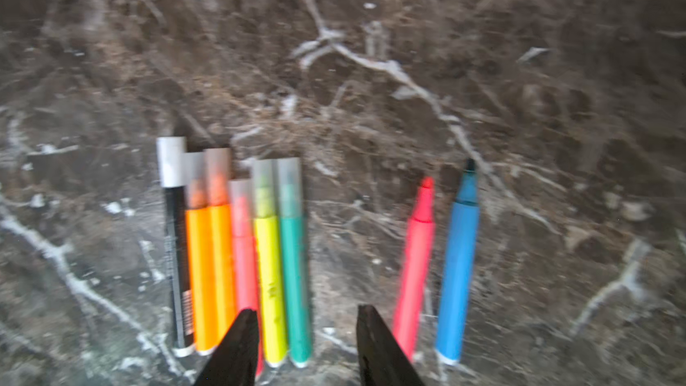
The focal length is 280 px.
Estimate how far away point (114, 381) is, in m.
0.22
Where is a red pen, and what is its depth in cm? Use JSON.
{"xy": [420, 227], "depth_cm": 16.8}
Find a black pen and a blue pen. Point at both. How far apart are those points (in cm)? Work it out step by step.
Black pen: at (170, 144), depth ≈ 18.1 cm
Blue pen: at (459, 255), depth ≈ 16.8 cm
Difference in the image plane ≈ 19.4 cm
Depth difference = 18.1 - 16.8 = 1.3 cm
Distance = √(difference in the image plane² + depth difference²) = √(19.4² + 1.3²) = 19.4 cm
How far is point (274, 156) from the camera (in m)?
0.19
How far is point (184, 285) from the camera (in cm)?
19.1
